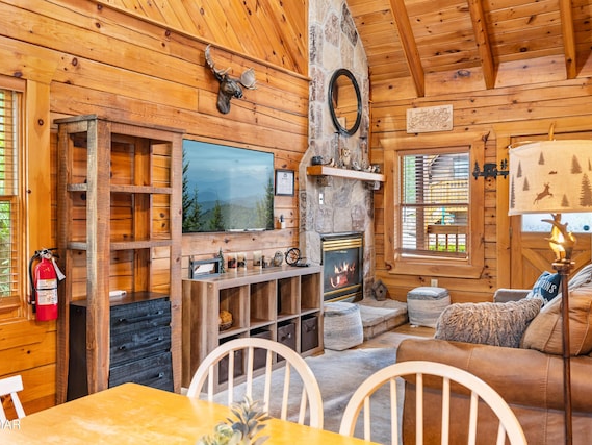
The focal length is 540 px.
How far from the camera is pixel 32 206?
313 centimetres

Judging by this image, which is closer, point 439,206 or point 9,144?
point 9,144

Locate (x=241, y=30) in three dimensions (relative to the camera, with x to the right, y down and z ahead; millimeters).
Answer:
(-478, -1694, 4788)

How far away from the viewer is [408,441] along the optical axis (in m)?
2.54

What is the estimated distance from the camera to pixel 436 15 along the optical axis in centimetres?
596

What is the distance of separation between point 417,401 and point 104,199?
7.25 ft

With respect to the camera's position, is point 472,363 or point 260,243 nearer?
point 472,363

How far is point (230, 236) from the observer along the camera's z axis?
15.4 ft

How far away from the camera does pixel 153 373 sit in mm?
3388

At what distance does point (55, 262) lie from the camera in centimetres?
324

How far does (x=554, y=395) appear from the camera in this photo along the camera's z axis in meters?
2.22

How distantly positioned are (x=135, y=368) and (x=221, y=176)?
1.80 meters

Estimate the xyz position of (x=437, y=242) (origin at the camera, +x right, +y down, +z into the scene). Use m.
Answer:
(1.76, 0.25, 6.69)

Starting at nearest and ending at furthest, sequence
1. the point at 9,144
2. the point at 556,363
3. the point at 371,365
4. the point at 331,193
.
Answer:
the point at 556,363, the point at 9,144, the point at 371,365, the point at 331,193

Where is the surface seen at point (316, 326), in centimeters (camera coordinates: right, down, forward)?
(19, 94, 487)

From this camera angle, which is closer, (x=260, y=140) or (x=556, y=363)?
(x=556, y=363)

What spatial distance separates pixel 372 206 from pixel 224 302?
10.3 feet

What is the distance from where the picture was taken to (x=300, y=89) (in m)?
5.49

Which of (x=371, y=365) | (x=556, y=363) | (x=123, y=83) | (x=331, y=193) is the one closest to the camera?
(x=556, y=363)

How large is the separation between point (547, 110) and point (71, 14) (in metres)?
4.82

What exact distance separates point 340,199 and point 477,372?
3.82 meters

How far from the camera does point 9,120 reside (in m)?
3.07

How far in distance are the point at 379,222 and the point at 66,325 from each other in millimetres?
4434
